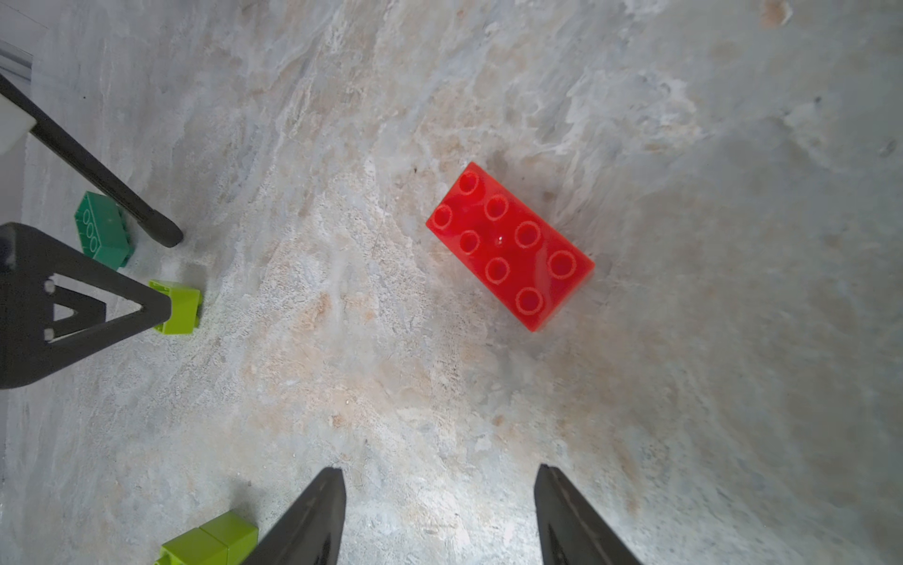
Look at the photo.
<question>to point at the red lego rectangle how must the gripper move in left right and up down
No need to be exact.</question>
<answer>Right 1 inch; up 2 inches.</answer>
<question>Still short of the lime-green square brick at (186, 297) after the jaws advance 2 inches straight ahead?</question>
<answer>Yes.</answer>
<question>Does the lime-green square brick at (186, 297) appear on the left or right relative to the tool tip?</question>
<answer>Left.</answer>
